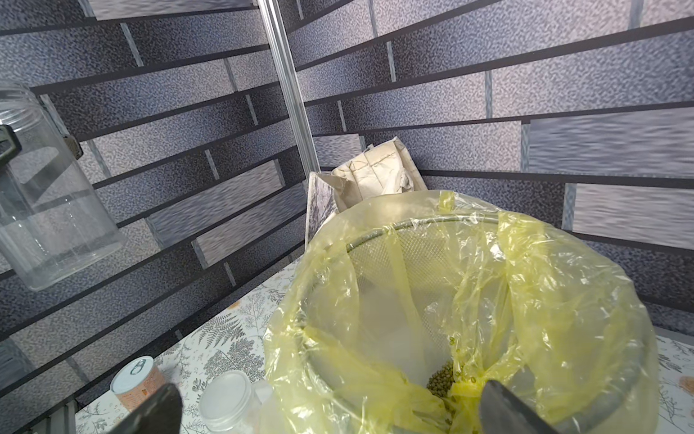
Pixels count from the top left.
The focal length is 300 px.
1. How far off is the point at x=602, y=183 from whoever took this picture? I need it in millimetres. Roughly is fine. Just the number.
490
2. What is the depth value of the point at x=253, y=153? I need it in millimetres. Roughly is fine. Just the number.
808
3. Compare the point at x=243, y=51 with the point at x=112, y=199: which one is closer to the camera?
point at x=112, y=199
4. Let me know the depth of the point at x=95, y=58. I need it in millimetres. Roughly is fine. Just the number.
542
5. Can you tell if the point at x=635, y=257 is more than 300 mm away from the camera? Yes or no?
Yes.
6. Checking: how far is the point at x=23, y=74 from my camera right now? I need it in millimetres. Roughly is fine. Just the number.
479
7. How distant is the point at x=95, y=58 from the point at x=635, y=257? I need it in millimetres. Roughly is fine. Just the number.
980
